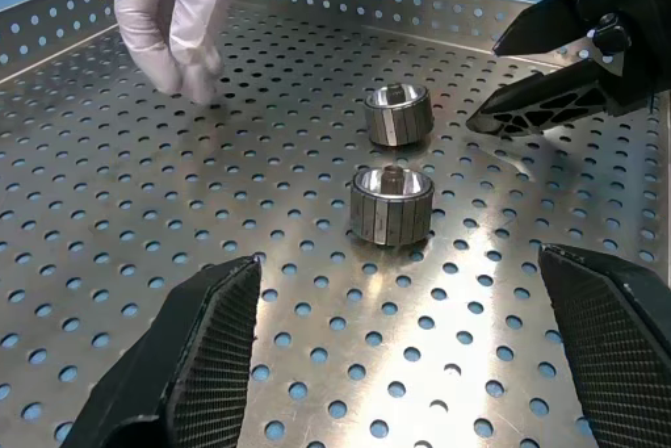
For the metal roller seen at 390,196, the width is 3.5 centimeters.
